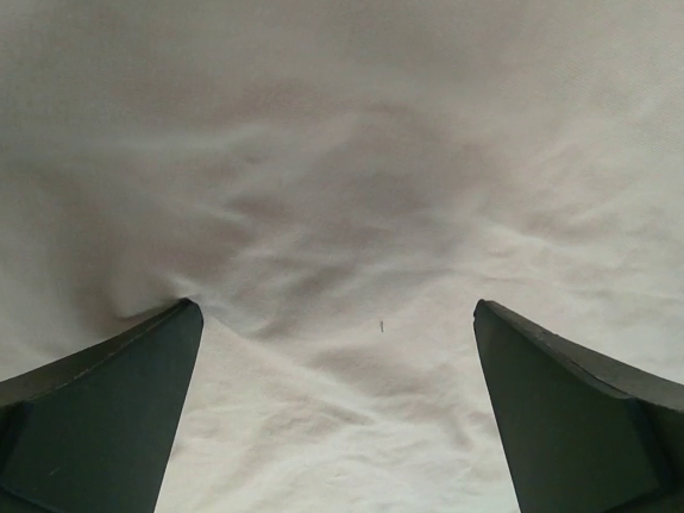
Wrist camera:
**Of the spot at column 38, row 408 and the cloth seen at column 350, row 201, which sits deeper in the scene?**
the cloth seen at column 350, row 201

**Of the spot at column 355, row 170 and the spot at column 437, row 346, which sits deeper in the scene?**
the spot at column 437, row 346

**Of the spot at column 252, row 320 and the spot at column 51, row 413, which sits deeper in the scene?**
the spot at column 252, row 320

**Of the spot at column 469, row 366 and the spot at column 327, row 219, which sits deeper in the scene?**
the spot at column 469, row 366

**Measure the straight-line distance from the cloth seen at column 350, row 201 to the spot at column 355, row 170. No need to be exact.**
1 centimetre

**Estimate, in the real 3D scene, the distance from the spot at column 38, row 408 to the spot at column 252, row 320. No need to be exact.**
9 centimetres

